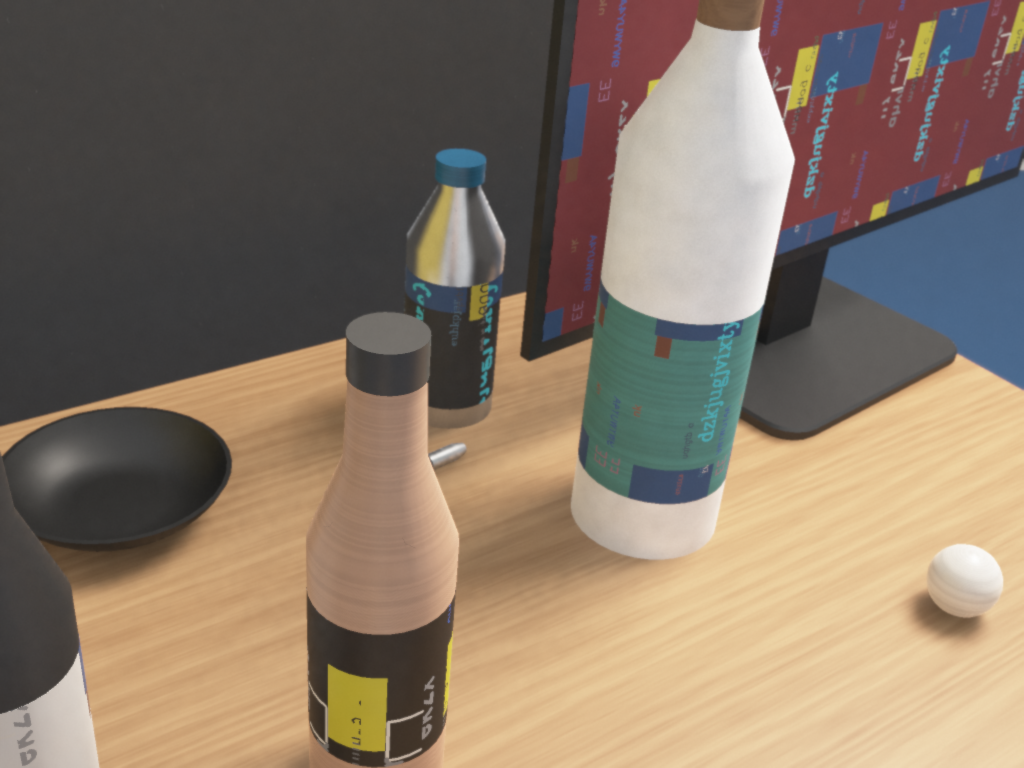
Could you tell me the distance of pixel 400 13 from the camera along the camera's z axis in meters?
0.95

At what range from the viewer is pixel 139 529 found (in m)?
0.67

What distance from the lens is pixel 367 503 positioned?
439 mm

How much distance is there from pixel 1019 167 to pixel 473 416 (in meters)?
0.55

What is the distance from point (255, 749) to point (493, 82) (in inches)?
25.67

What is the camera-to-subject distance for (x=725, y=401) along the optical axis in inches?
25.22

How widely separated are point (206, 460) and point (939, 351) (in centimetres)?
54.6

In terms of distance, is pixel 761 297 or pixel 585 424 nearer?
pixel 761 297

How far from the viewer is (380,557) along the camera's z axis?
17.43 inches

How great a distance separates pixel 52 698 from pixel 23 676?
0.02m

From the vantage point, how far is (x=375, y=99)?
3.186 ft

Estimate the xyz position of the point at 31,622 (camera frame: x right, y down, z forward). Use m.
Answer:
(-0.163, 0.081, 0.406)

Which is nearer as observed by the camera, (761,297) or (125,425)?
(761,297)

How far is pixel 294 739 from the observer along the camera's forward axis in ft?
1.83

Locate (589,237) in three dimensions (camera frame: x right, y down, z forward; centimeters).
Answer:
(4.4, -8.4, 68.3)

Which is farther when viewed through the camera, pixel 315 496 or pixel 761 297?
pixel 315 496

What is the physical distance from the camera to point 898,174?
2.907 ft
